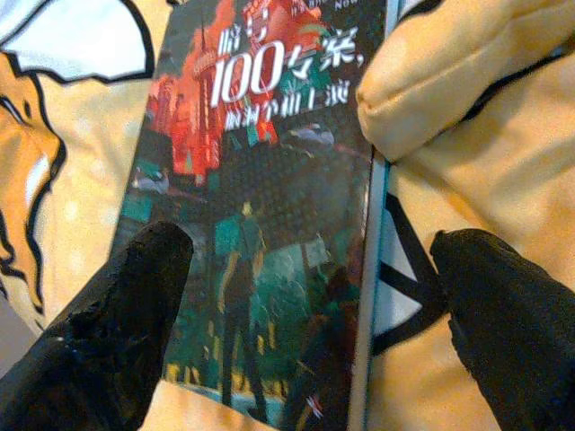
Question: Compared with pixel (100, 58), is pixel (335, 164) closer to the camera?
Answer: Yes.

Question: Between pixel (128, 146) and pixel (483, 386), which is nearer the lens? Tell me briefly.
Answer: Between pixel (483, 386) and pixel (128, 146), the one closer to the camera is pixel (483, 386).

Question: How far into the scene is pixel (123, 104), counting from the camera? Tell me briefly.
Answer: From where the picture was taken, pixel (123, 104) is about 21.2 cm away.

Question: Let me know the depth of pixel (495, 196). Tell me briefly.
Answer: From the lens, pixel (495, 196) is about 10.4 cm away.

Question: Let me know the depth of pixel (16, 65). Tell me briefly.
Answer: From the lens, pixel (16, 65) is about 23.7 cm away.

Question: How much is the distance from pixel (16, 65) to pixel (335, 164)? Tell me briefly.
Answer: The direct distance between pixel (16, 65) and pixel (335, 164) works out to 23.6 cm.

